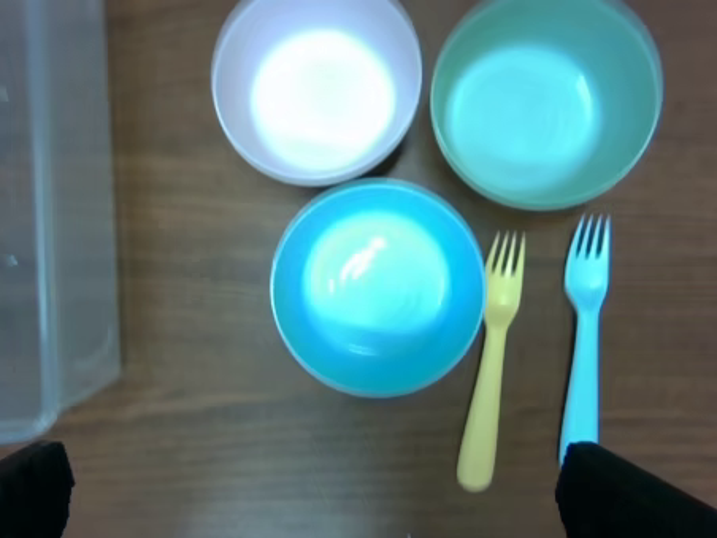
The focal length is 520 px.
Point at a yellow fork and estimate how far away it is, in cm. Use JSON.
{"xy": [506, 264], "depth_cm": 31.9}
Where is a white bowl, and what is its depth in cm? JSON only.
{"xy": [316, 61], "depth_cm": 33.1}
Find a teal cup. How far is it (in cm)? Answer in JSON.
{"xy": [549, 76], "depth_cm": 31.7}
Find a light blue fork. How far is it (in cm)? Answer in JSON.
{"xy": [587, 269], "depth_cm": 31.1}
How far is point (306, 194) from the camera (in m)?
0.340
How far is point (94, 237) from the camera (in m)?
0.340
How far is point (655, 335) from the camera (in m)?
0.313
